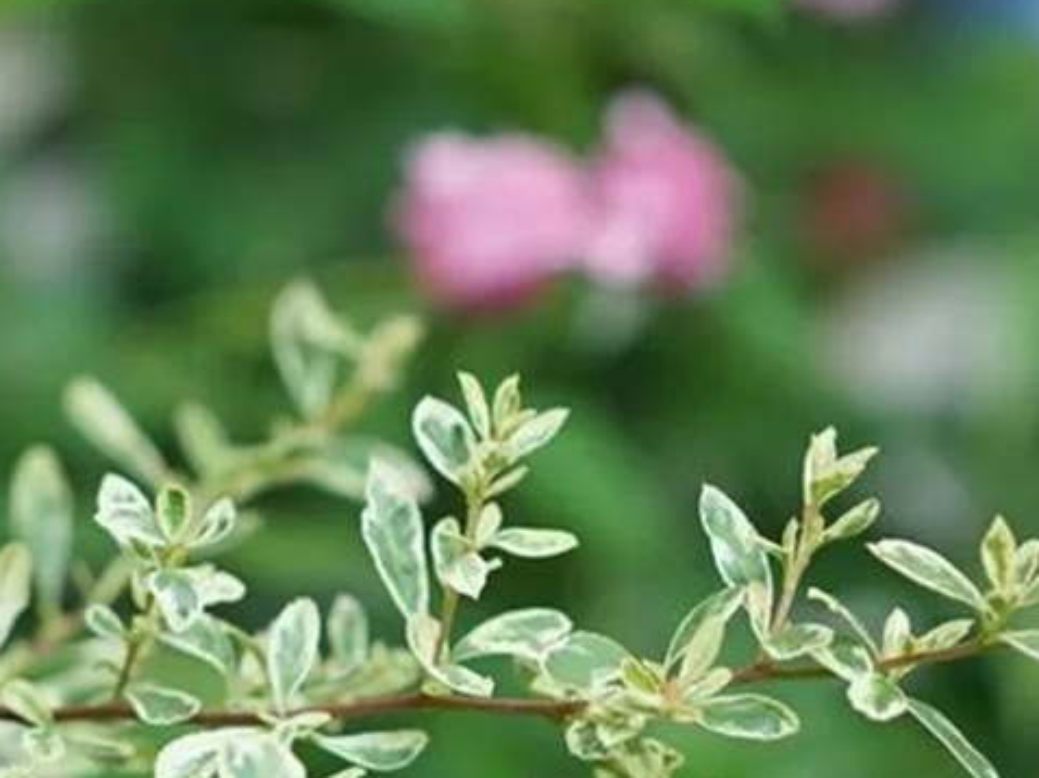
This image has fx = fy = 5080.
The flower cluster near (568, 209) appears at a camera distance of 87 centimetres.
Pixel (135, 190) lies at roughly 108 centimetres from the camera.
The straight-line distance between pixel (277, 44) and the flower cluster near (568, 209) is 24 centimetres.
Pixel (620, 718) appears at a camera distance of 58 centimetres.
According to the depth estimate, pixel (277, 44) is 110 centimetres from the camera.
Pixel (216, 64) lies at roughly 111 centimetres from the camera.
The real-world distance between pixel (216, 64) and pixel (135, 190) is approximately 4 centimetres.
